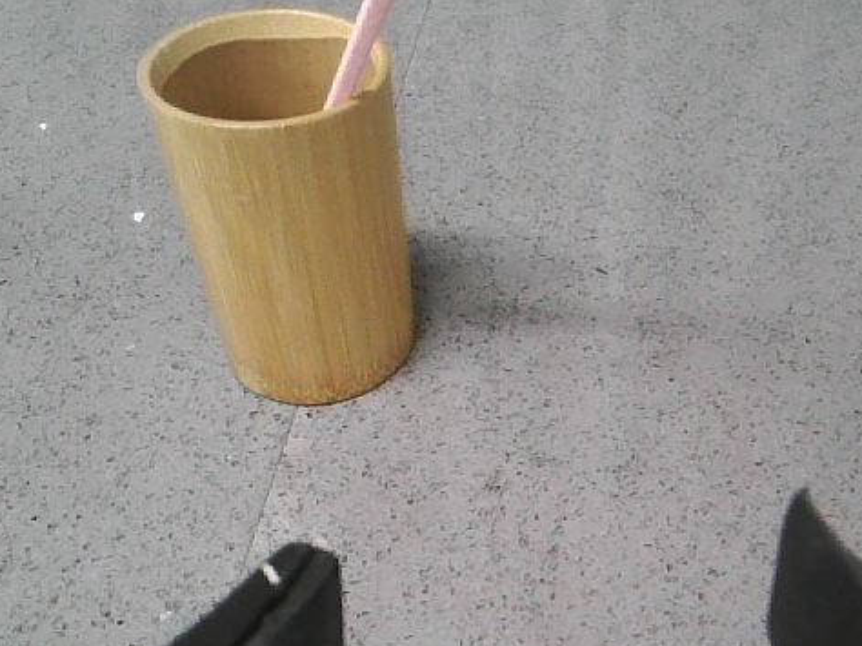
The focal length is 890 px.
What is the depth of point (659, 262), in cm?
43.7
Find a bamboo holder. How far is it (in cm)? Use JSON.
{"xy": [288, 186], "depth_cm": 29.2}
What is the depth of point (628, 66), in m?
0.569
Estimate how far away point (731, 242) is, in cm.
44.9
